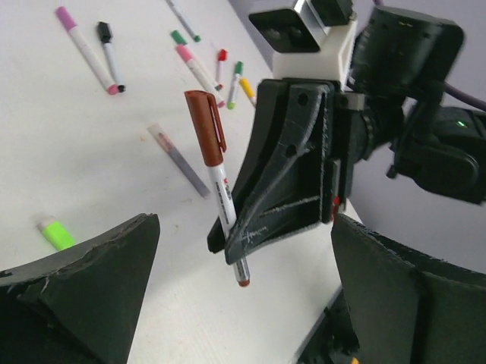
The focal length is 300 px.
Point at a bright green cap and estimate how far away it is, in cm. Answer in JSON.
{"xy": [53, 231], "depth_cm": 25.0}
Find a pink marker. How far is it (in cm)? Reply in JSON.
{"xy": [184, 53], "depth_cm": 48.8}
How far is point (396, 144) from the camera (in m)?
0.258
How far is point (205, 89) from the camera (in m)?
0.495
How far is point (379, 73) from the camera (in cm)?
22.7
